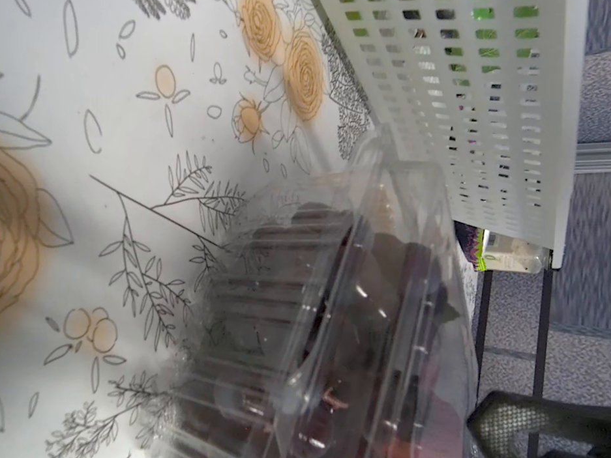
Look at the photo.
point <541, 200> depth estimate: 28.4 cm
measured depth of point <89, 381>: 11.4 cm
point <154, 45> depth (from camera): 13.3 cm
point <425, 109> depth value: 26.2 cm
